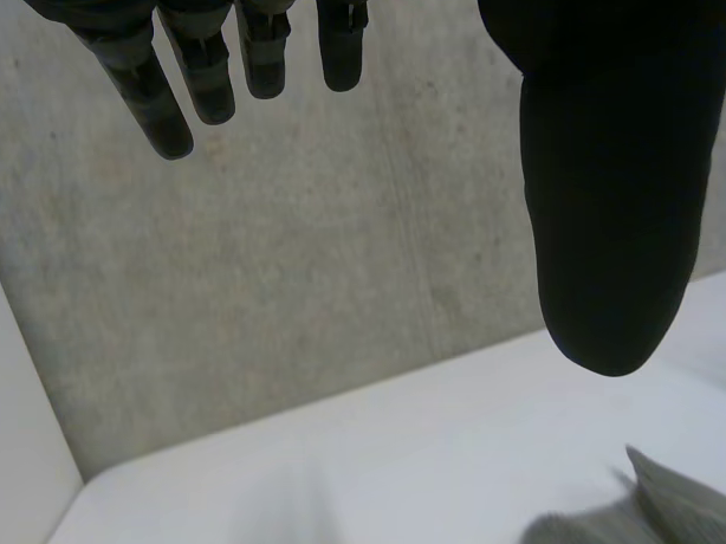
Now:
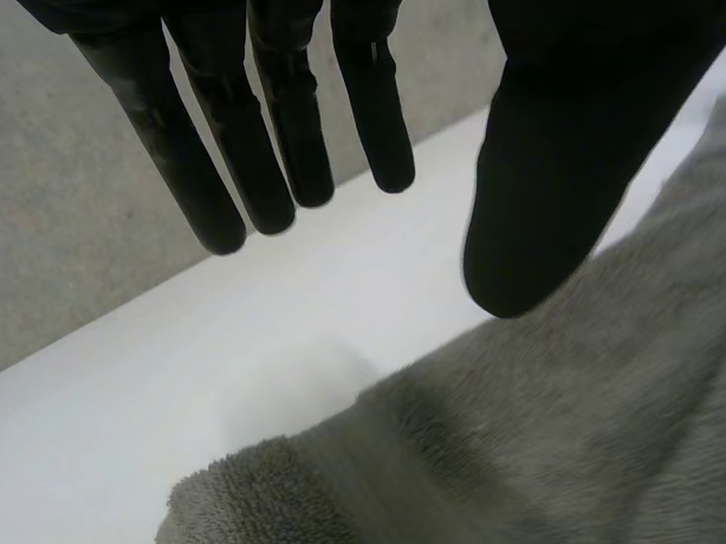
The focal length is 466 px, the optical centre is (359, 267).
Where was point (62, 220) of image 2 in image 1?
[249, 337]
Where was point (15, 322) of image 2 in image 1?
[191, 410]
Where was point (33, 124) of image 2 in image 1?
[252, 262]
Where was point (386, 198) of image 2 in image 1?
[530, 388]
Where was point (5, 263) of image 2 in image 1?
[199, 362]
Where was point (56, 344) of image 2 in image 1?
[215, 437]
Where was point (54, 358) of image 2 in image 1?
[214, 455]
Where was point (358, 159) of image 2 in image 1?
[504, 328]
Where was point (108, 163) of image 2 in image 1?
[296, 299]
